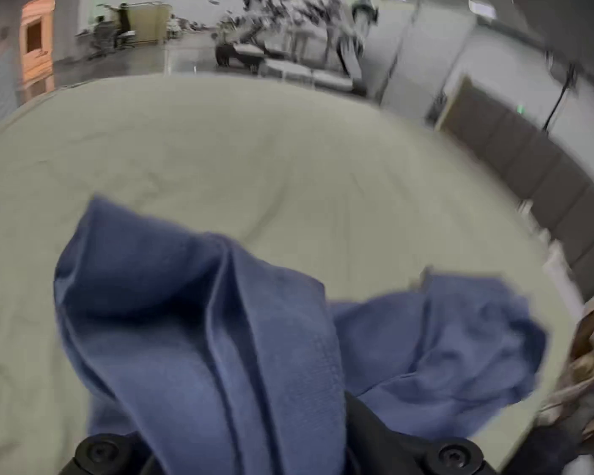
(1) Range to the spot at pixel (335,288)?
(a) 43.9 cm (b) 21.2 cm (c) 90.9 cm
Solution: b
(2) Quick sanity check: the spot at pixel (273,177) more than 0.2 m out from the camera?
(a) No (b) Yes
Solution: b
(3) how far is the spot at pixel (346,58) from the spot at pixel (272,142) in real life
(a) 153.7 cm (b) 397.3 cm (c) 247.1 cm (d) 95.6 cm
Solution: c
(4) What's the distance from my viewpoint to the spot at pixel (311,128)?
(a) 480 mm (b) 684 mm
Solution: a
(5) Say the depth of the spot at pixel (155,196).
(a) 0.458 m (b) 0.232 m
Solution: b
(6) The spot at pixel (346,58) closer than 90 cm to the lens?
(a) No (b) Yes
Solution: a
